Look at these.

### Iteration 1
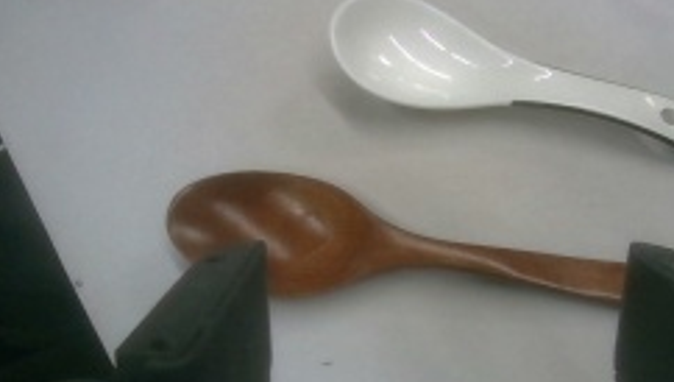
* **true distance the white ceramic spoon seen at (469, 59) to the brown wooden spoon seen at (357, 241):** 76 mm.

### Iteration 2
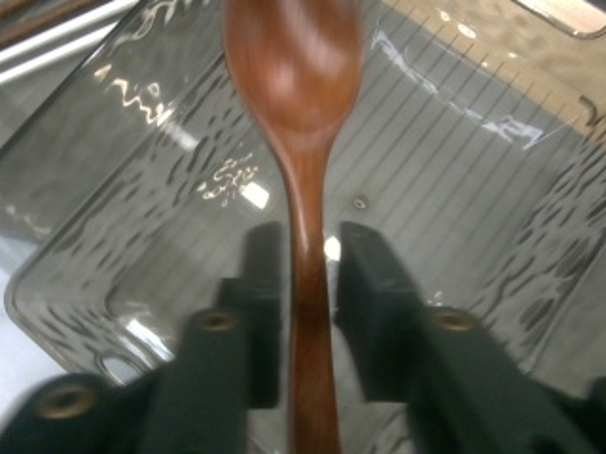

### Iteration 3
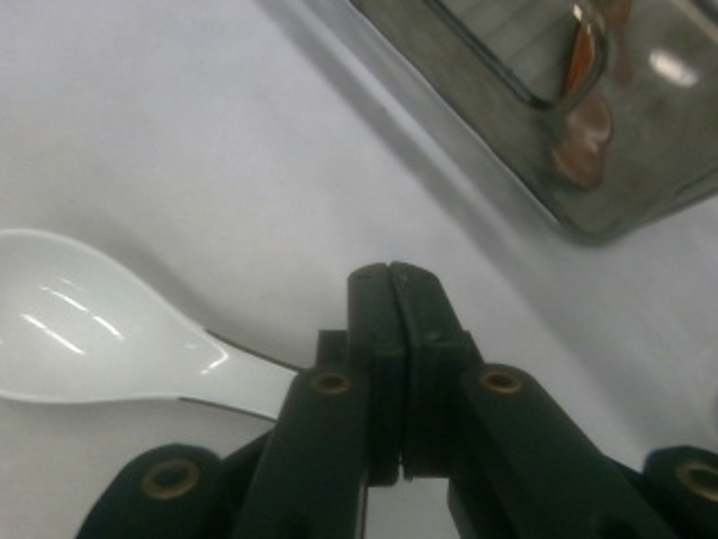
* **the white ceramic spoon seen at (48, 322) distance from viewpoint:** 122 mm.

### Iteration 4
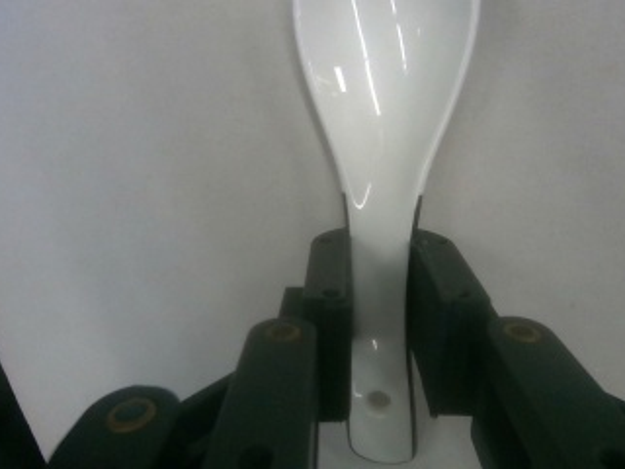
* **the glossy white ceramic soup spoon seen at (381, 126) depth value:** 85 mm.
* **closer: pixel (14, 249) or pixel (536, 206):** Pixel (536, 206).
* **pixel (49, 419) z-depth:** 130 mm.
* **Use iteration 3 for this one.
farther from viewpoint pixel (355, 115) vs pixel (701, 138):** Pixel (355, 115).
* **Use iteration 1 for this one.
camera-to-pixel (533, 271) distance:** 177 mm.
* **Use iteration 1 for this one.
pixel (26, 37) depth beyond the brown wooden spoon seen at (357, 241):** 84 mm.
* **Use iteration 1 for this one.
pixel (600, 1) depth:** 227 mm.
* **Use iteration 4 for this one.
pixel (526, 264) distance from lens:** 106 mm.
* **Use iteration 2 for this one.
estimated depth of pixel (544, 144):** 238 mm.
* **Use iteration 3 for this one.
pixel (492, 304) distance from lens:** 139 mm.
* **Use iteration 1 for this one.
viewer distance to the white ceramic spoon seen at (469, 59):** 210 mm.
